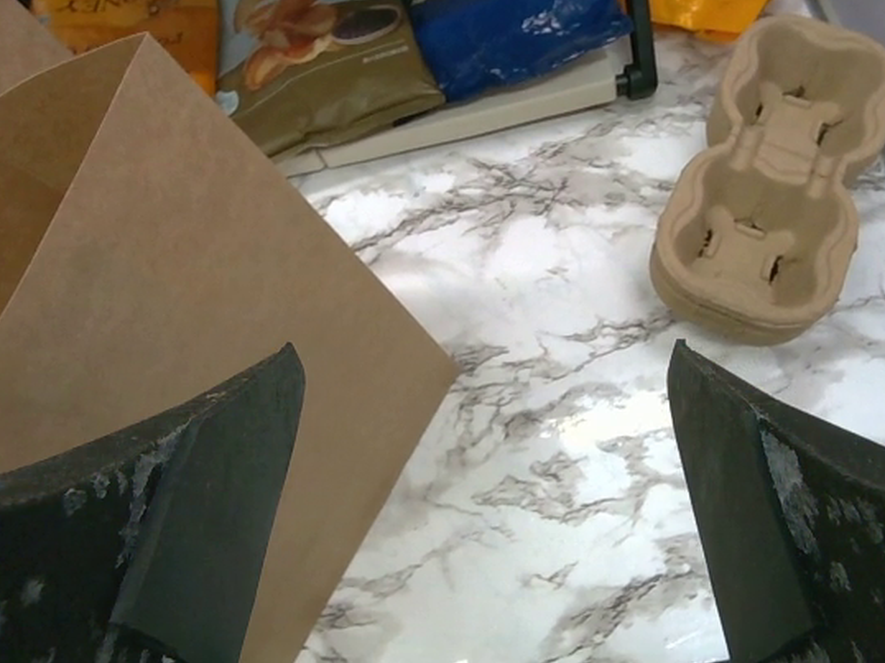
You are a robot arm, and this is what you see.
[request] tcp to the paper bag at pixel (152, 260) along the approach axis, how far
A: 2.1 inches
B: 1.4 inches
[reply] B
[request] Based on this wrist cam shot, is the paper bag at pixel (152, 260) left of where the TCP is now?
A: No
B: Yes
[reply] B
